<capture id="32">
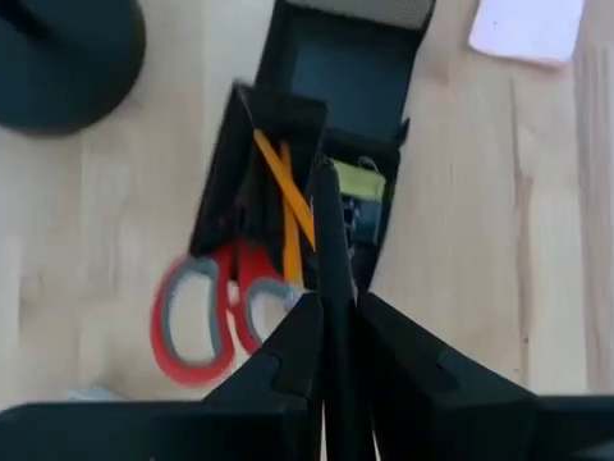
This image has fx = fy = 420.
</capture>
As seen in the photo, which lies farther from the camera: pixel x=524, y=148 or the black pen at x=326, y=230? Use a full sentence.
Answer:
Of the pair pixel x=524, y=148 and the black pen at x=326, y=230, the one farther out is pixel x=524, y=148.
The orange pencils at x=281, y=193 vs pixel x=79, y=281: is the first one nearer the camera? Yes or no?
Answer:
Yes
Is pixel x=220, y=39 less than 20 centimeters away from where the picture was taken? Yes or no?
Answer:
No
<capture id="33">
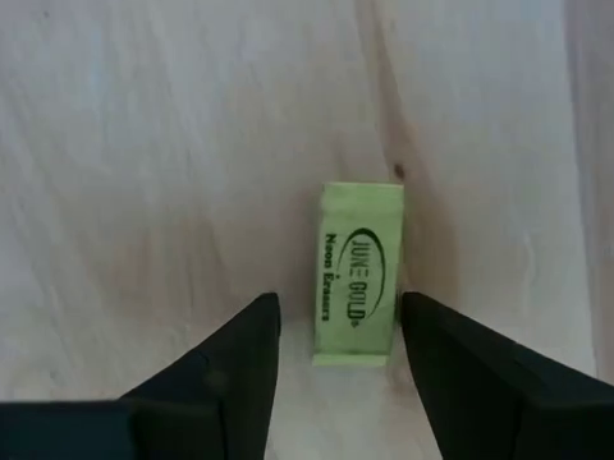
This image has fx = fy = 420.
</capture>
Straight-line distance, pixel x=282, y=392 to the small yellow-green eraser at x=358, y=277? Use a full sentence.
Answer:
Going straight from pixel x=282, y=392 to the small yellow-green eraser at x=358, y=277 covers 3.5 centimeters.
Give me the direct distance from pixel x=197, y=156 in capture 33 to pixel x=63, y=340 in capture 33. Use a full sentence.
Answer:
The actual distance between pixel x=197, y=156 in capture 33 and pixel x=63, y=340 in capture 33 is close to 5.6 centimeters.
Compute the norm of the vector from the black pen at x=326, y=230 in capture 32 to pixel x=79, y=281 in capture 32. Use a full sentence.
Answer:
A string stretched from the black pen at x=326, y=230 in capture 32 to pixel x=79, y=281 in capture 32 would measure 26.2 centimeters.
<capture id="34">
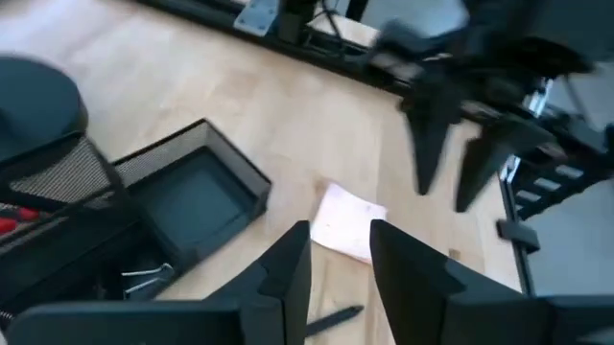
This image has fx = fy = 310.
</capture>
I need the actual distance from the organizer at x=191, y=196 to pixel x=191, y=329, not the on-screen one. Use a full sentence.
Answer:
Taking depth into account, the organizer at x=191, y=196 and pixel x=191, y=329 are 30.0 centimeters apart.
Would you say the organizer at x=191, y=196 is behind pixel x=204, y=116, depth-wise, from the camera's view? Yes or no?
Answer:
No
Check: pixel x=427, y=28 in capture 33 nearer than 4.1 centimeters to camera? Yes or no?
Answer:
No
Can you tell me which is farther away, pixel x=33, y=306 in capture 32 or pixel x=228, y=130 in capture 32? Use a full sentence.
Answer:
Comparing how far pixel x=33, y=306 in capture 32 and pixel x=228, y=130 in capture 32 are from the camera, the farther is pixel x=33, y=306 in capture 32.
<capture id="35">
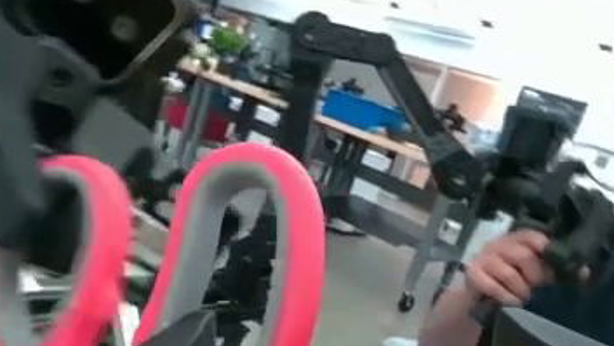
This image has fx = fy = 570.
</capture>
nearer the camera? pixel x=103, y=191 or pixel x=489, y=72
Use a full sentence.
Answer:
For pixel x=103, y=191 versus pixel x=489, y=72, closer to the camera is pixel x=103, y=191.
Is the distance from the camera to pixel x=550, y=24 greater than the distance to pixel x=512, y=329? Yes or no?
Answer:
Yes
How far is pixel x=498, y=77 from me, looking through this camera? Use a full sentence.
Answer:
The range from the camera to pixel x=498, y=77 is 457.1 centimeters.
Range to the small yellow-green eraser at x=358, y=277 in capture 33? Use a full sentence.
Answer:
Measured from the camera, the small yellow-green eraser at x=358, y=277 in capture 33 is 9.8 centimeters away.
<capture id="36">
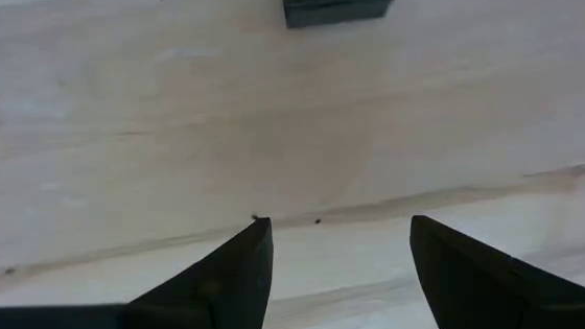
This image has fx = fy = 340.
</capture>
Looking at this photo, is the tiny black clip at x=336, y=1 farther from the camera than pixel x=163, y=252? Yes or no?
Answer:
No
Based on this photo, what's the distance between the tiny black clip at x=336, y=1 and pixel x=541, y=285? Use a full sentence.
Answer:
A straight line from the tiny black clip at x=336, y=1 to pixel x=541, y=285 would be 8.9 centimeters long.
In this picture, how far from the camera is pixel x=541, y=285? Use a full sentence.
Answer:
Pixel x=541, y=285 is at a depth of 5.9 centimeters.
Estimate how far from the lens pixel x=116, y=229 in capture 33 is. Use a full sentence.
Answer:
The estimated depth of pixel x=116, y=229 in capture 33 from the camera is 9.4 centimeters.
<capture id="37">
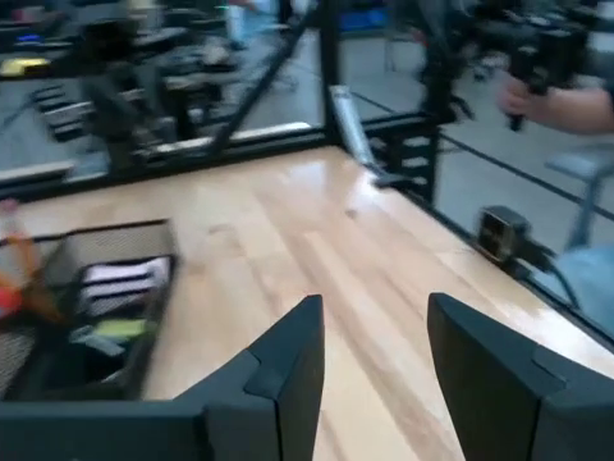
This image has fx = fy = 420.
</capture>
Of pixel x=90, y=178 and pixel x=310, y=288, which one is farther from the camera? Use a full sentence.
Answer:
Between pixel x=310, y=288 and pixel x=90, y=178, the more distant from the lens is pixel x=90, y=178.
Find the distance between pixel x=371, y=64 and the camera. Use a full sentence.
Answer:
Measured from the camera, pixel x=371, y=64 is 537.3 centimeters away.
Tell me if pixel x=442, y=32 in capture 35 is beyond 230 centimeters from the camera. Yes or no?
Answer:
Yes
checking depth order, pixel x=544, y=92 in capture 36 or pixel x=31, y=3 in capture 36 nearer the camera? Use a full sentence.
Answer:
Of pixel x=544, y=92 in capture 36 and pixel x=31, y=3 in capture 36, nearest the camera position is pixel x=31, y=3 in capture 36.
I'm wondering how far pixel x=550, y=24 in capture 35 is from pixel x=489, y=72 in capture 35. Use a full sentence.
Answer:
Taking depth into account, pixel x=489, y=72 in capture 35 and pixel x=550, y=24 in capture 35 are 54.3 centimeters apart.
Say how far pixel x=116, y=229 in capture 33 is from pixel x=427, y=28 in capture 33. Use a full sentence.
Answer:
A string stretched from pixel x=116, y=229 in capture 33 to pixel x=427, y=28 in capture 33 would measure 8.2 centimeters.
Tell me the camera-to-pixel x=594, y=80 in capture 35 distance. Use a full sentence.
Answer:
Along the camera's viewing axis, pixel x=594, y=80 in capture 35 is 417.1 centimeters out.
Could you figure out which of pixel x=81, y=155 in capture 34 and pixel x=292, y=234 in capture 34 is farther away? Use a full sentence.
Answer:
Between pixel x=81, y=155 in capture 34 and pixel x=292, y=234 in capture 34, the more distant from the lens is pixel x=81, y=155 in capture 34.
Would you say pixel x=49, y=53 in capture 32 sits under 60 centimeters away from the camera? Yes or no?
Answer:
Yes
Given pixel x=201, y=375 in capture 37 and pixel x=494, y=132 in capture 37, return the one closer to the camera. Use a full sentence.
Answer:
Comparing how far pixel x=201, y=375 in capture 37 and pixel x=494, y=132 in capture 37 are from the camera, the nearer is pixel x=201, y=375 in capture 37.
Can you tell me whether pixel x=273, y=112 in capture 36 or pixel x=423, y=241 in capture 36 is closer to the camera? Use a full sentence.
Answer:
Of pixel x=273, y=112 in capture 36 and pixel x=423, y=241 in capture 36, the one in front from the camera's view is pixel x=423, y=241 in capture 36.
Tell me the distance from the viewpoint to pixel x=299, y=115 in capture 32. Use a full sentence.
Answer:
Pixel x=299, y=115 in capture 32 is at a depth of 21.9 centimeters.
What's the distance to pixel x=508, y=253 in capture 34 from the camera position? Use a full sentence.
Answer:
The distance between the lens and pixel x=508, y=253 in capture 34 is 37.5 centimeters.
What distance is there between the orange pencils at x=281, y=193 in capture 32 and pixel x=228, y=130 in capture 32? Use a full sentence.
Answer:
The 3D distance between the orange pencils at x=281, y=193 in capture 32 and pixel x=228, y=130 in capture 32 comes to 4.5 centimeters.
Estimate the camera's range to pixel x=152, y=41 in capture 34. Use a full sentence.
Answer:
The camera is separated from pixel x=152, y=41 in capture 34 by 43.0 centimeters.
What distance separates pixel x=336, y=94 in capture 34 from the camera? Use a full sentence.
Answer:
Looking through the camera, pixel x=336, y=94 in capture 34 is about 46.0 centimeters away.
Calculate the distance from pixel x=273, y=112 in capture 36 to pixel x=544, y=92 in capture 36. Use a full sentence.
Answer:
Measured point to point, pixel x=273, y=112 in capture 36 and pixel x=544, y=92 in capture 36 are 10.7 centimeters apart.
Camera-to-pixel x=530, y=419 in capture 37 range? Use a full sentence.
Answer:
Pixel x=530, y=419 in capture 37 is at a depth of 5.8 centimeters.
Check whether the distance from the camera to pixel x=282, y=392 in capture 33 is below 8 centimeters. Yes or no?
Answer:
No
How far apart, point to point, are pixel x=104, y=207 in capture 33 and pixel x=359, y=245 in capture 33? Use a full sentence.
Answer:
The segment joining pixel x=104, y=207 in capture 33 and pixel x=359, y=245 in capture 33 has a length of 5.9 centimeters.
